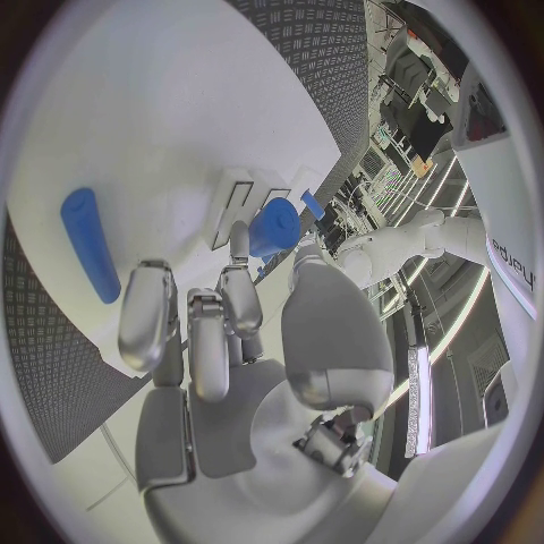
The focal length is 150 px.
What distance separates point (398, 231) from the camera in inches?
11.95

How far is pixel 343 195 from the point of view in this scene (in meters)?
0.69

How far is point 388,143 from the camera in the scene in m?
1.92

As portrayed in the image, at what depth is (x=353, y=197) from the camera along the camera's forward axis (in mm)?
666

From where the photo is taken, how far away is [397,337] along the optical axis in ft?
6.80

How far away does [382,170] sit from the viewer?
5.412 ft
